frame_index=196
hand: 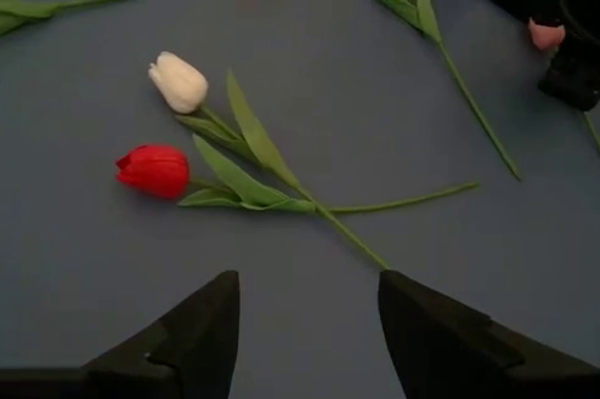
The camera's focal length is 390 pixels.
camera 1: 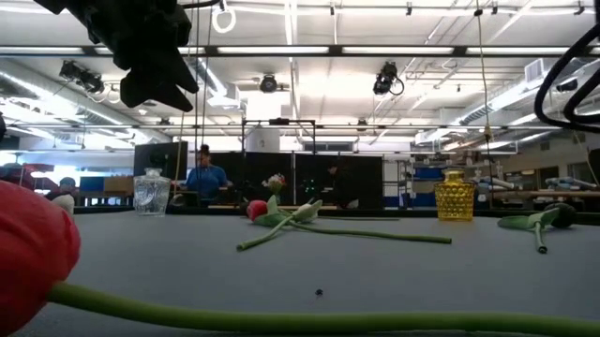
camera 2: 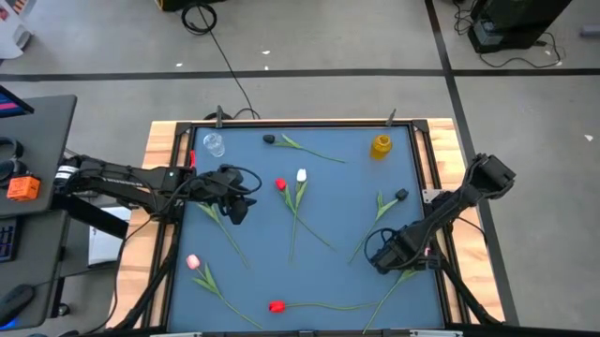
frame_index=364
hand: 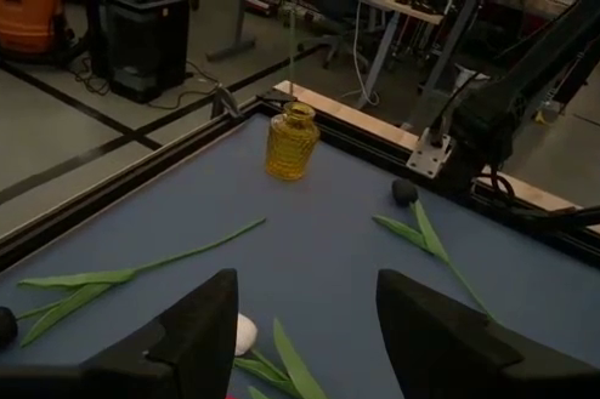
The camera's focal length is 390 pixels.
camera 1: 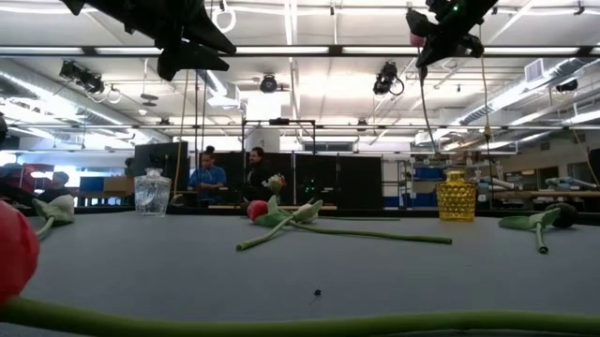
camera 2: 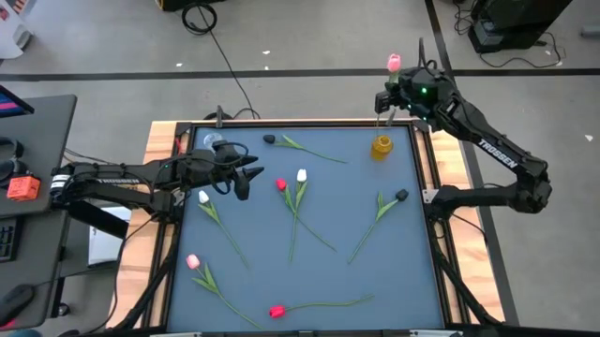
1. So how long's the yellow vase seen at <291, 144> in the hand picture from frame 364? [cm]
That's around 11.4 centimeters.
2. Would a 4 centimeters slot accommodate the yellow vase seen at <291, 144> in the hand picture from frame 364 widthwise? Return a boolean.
False
